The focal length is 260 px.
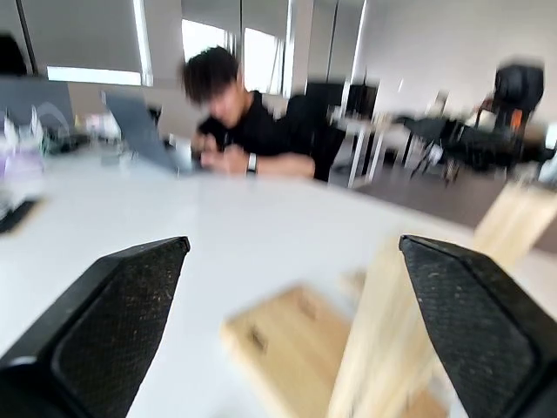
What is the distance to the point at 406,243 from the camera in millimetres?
94

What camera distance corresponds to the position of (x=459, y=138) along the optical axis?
316 millimetres

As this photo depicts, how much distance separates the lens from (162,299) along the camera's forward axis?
0.267 ft

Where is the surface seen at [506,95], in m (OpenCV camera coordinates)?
(0.253, -0.151, 0.302)

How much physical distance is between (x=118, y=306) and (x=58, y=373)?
1.8 centimetres

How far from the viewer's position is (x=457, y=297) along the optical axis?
6.7 cm

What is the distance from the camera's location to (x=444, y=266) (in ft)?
0.24

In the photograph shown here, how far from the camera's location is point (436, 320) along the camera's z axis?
75 millimetres

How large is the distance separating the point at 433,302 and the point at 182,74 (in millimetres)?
1111

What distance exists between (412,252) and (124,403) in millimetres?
92

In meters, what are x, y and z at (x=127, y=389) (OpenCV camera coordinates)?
(-0.038, 0.039, 0.063)

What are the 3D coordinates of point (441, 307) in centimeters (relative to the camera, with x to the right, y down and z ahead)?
(4.3, 2.2, 7.3)

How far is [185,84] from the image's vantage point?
3.082 ft

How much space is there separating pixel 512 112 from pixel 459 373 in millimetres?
361

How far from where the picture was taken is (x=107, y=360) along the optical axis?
58 millimetres

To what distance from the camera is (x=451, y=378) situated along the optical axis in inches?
2.71

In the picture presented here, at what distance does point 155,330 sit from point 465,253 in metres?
0.09
